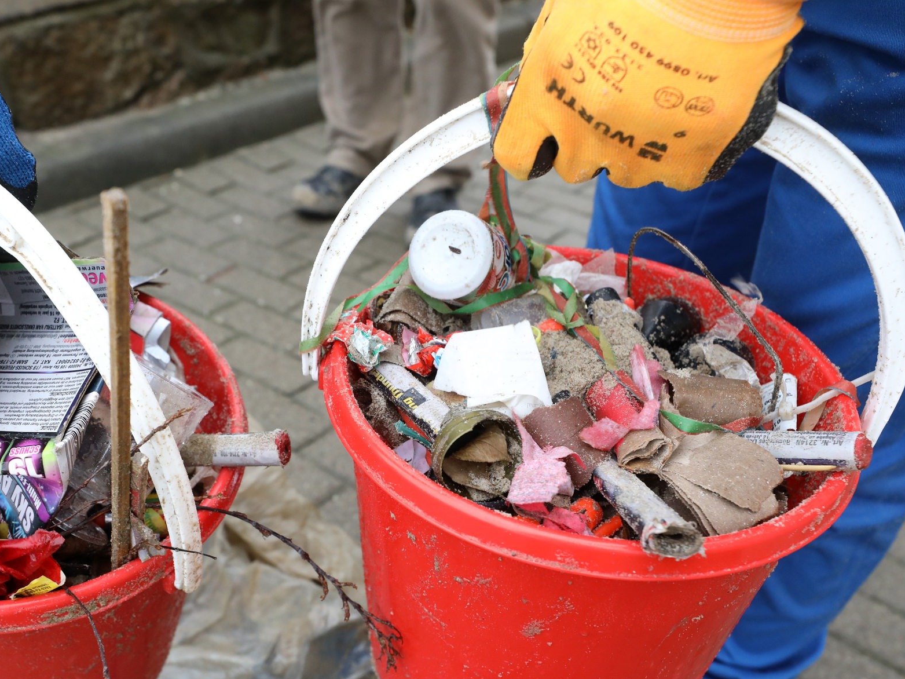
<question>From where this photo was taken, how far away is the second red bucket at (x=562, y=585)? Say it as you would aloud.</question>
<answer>five hundred twenty-two millimetres</answer>
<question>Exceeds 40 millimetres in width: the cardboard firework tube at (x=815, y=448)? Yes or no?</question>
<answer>no</answer>
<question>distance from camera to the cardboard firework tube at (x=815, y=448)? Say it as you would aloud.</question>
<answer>five hundred forty-eight millimetres</answer>
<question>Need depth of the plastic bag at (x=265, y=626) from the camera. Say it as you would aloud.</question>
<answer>eight hundred sixteen millimetres</answer>
